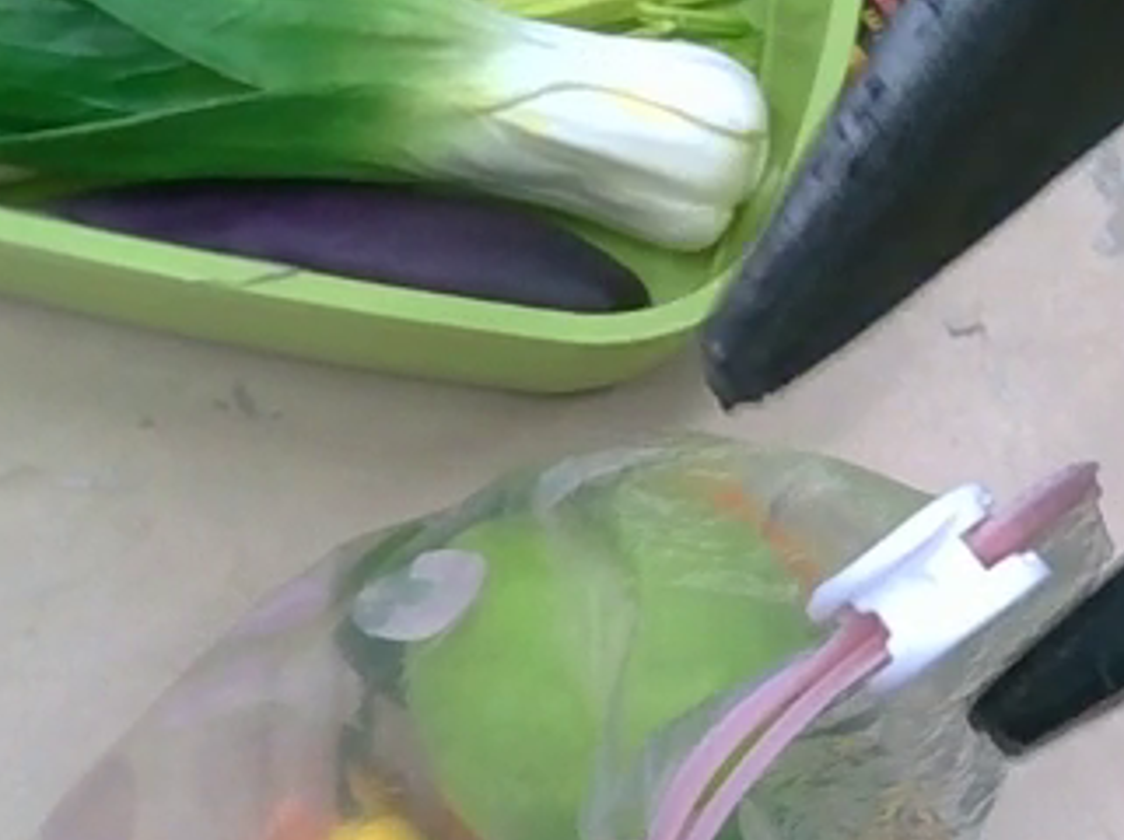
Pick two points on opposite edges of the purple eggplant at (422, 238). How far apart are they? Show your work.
True size ≈ 14.6 cm
Opposite edges: (107, 189), (632, 272)
Apparent size = √((632 - 107)² + (272 - 189)²) = 532 px
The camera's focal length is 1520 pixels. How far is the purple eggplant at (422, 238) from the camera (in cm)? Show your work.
Depth = focal length · true size / apparent size = 1520 · 14.6 / 532 = 41.7 cm
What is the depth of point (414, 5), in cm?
40.2
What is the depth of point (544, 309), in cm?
42.3
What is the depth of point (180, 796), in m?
0.365
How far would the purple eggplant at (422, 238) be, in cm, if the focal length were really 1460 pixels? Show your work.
Depth = focal length · true size / apparent size = 1460 · 14.6 / 532 = 40.1 cm
